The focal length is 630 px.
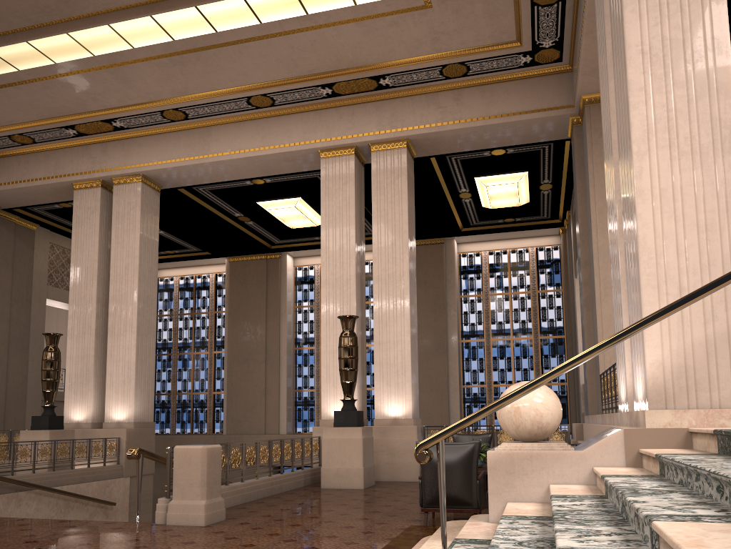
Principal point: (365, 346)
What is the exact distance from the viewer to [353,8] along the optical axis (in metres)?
9.64

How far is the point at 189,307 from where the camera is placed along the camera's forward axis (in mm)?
21208

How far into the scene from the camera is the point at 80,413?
1322cm

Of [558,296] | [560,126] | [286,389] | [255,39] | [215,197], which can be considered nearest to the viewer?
[255,39]

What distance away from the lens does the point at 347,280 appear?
1196cm

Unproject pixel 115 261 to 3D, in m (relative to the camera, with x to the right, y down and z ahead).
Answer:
(-5.34, -1.82, 13.42)

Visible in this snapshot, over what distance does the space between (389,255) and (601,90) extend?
588 cm

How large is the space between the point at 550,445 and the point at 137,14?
30.2 ft

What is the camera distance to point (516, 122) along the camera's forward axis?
37.1 feet

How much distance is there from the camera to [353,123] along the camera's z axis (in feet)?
39.7

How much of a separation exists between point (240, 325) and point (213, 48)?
33.9 ft

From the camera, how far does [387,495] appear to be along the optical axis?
29.1 feet

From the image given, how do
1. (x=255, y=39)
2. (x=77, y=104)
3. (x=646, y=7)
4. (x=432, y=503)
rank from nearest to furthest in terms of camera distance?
(x=646, y=7), (x=432, y=503), (x=255, y=39), (x=77, y=104)

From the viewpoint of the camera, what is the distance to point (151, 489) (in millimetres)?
13315

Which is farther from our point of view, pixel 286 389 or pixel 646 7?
pixel 286 389

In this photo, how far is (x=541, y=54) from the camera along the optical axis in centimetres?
1075

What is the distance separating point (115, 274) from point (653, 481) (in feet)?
40.6

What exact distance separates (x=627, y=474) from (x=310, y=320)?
16.6 metres

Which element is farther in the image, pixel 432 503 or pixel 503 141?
pixel 503 141

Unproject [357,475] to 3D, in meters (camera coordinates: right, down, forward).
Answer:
(-0.13, 2.00, 9.82)

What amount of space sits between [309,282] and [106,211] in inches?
294

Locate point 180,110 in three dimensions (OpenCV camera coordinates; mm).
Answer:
(-3673, -4698, 12519)

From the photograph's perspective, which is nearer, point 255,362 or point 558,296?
point 558,296
